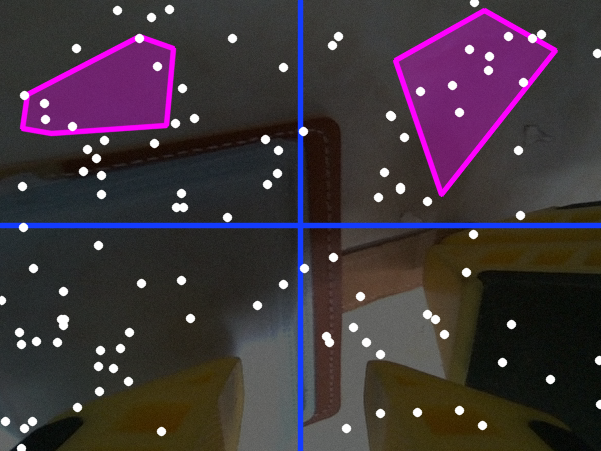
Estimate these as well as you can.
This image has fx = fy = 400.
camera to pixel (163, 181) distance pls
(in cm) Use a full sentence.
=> The camera depth at pixel (163, 181) is 7.2 cm.
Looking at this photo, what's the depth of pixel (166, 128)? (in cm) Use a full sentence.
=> Pixel (166, 128) is at a depth of 8.1 cm.
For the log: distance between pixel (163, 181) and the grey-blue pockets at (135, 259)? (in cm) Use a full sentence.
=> Going straight from pixel (163, 181) to the grey-blue pockets at (135, 259) covers 1.6 cm.
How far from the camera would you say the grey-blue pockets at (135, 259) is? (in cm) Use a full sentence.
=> The grey-blue pockets at (135, 259) are at a depth of 7.5 cm.
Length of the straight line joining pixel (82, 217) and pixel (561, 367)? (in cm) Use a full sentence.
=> The straight-line distance between pixel (82, 217) and pixel (561, 367) is 9.4 cm.
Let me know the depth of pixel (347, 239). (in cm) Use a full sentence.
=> Seen from the camera, pixel (347, 239) lies at a depth of 11.6 cm.
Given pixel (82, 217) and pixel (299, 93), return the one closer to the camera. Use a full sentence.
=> Pixel (82, 217) and pixel (299, 93) differ in depth, and the closer of them is pixel (82, 217).
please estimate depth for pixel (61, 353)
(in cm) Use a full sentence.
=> From the lens, pixel (61, 353) is about 7.5 cm away.
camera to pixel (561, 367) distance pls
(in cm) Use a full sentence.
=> Relative to the camera, pixel (561, 367) sits at a depth of 7.9 cm.
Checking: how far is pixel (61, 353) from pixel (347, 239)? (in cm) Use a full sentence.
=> The real-world distance between pixel (61, 353) and pixel (347, 239) is approximately 7.4 cm.
